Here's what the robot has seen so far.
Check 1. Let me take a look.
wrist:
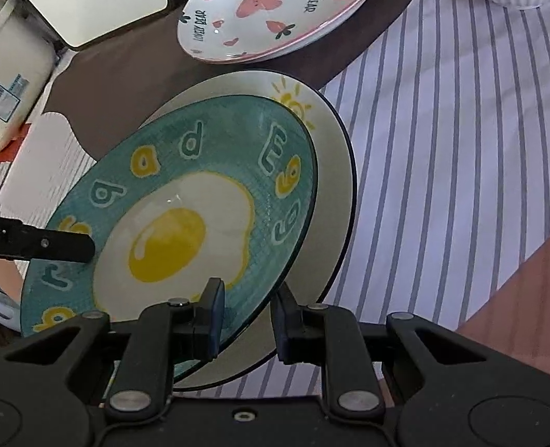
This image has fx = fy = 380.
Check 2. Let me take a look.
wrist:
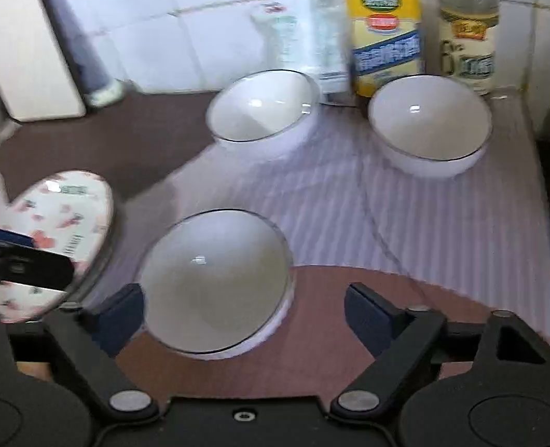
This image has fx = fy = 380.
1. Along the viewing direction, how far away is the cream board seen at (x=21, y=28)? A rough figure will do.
Somewhere near 50 centimeters.
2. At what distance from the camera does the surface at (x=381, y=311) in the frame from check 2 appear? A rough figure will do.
That's 11 centimeters.
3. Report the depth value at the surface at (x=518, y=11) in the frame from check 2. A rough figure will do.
Its depth is about 31 centimeters.
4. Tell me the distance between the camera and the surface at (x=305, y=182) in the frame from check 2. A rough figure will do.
Estimated at 39 centimeters.
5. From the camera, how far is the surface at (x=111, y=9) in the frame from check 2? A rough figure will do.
It's roughly 48 centimeters from the lens.
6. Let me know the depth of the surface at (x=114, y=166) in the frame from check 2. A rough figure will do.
Maybe 49 centimeters.
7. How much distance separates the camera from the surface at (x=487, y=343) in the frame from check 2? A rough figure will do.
About 8 centimeters.
